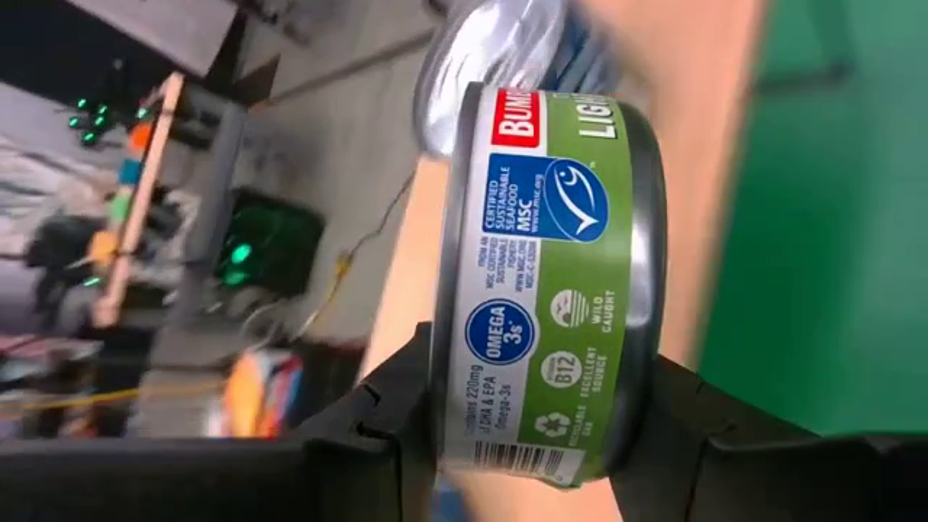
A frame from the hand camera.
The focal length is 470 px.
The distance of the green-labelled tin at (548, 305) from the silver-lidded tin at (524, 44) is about fourteen centimetres.
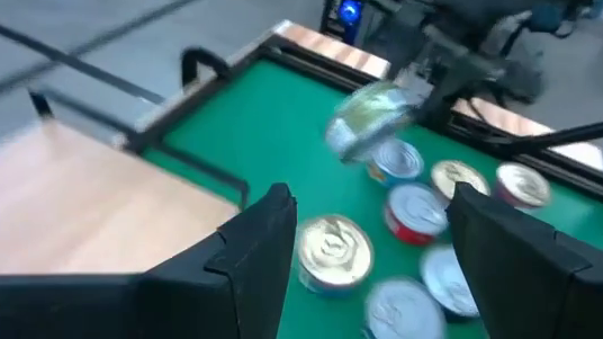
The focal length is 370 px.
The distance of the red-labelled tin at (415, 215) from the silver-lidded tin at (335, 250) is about thirteen centimetres.
